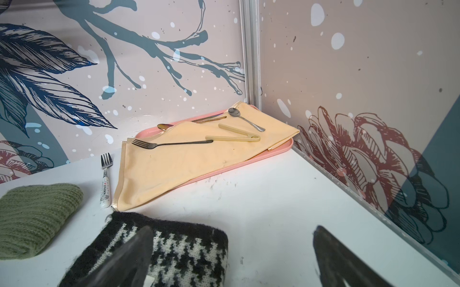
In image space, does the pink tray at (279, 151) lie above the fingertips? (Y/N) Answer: Y
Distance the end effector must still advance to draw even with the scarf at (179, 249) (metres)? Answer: 0.049 m
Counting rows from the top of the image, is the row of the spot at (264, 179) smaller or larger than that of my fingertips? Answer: smaller
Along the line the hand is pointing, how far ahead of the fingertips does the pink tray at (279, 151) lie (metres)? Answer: 0.250 m
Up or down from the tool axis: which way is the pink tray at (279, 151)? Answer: down
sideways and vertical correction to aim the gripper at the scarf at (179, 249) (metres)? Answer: 0.058 m left / 0.095 m down
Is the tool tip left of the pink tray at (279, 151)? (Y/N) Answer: Y
